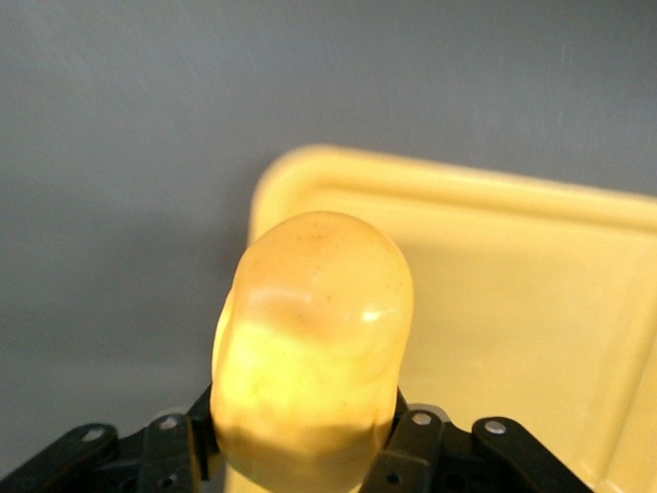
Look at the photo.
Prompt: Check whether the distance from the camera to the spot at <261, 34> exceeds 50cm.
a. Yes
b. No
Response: b

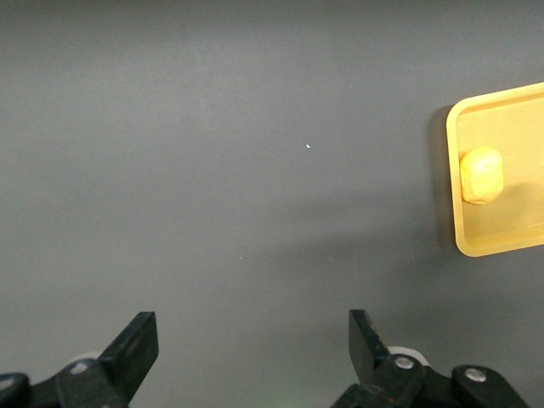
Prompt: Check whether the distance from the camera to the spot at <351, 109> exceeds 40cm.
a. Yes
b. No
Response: a

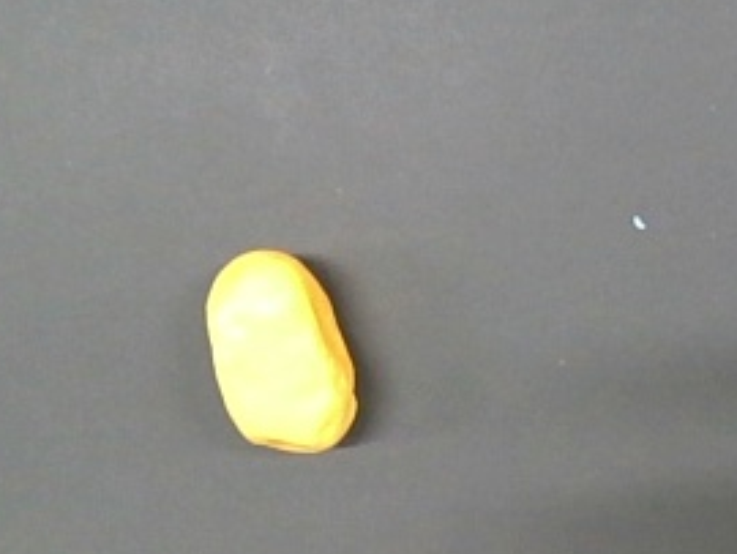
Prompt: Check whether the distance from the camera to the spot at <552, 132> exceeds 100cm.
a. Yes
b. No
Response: b

